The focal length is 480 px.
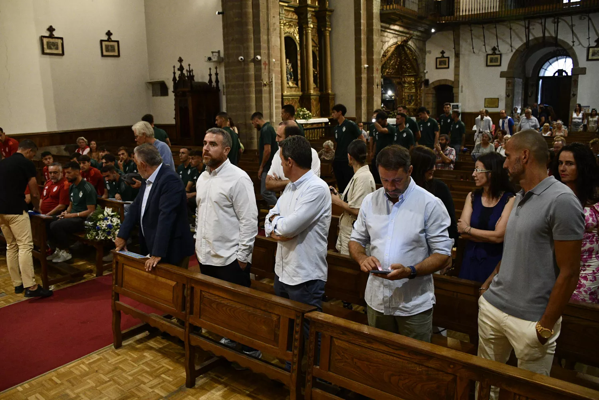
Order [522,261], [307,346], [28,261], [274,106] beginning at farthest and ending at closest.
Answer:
[274,106], [28,261], [307,346], [522,261]

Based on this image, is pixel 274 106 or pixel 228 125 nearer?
pixel 228 125

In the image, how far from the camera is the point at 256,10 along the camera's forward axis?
11188 millimetres

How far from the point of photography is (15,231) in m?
4.90

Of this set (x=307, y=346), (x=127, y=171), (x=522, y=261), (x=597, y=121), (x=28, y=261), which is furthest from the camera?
(x=597, y=121)

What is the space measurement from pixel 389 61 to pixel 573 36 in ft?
21.7

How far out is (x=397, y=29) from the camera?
18.2 metres

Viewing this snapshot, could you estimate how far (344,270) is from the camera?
11.9 ft

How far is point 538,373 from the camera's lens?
2.02 m

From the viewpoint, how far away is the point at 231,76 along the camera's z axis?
461 inches

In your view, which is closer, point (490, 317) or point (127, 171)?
point (490, 317)

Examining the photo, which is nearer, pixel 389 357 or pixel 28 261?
pixel 389 357

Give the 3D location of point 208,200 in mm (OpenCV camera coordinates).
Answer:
(-631, 4, 3355)

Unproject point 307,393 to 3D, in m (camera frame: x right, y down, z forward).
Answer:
(0.04, 1.06, 2.64)

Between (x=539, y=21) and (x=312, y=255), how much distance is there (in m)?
19.0

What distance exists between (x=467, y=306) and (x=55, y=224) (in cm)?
482

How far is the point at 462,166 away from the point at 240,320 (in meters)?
5.96

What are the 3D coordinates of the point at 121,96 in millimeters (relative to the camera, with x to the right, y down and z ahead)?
(-5440, -3164, 14812)

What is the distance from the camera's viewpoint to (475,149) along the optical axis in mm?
8375

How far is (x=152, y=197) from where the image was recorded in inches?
137

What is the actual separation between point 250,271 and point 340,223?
0.95m

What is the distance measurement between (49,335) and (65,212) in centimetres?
210

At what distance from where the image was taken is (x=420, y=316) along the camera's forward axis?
8.04 ft
